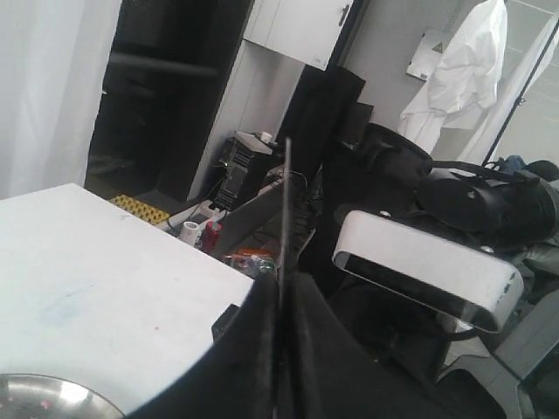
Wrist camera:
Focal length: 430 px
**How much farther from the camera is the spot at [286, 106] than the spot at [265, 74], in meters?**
0.70 m

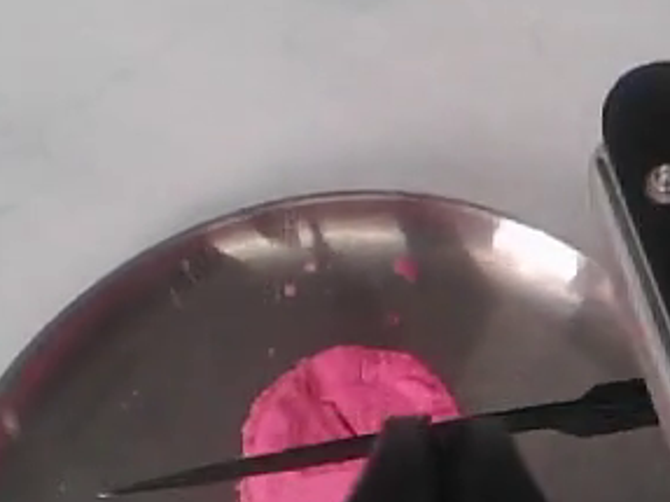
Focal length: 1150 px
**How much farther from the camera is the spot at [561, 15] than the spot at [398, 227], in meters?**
0.07 m

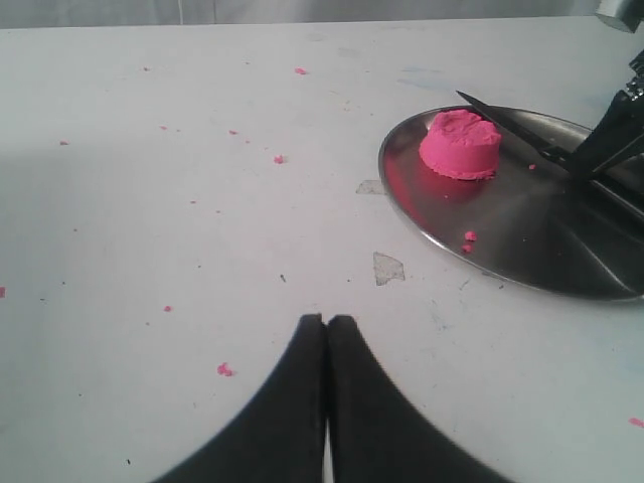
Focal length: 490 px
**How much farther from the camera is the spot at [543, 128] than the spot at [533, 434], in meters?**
0.23 m

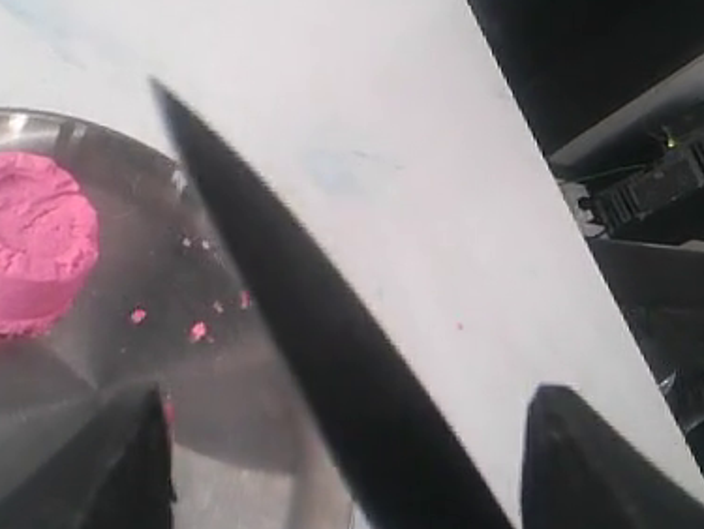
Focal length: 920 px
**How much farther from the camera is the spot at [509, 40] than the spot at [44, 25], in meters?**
2.08 m

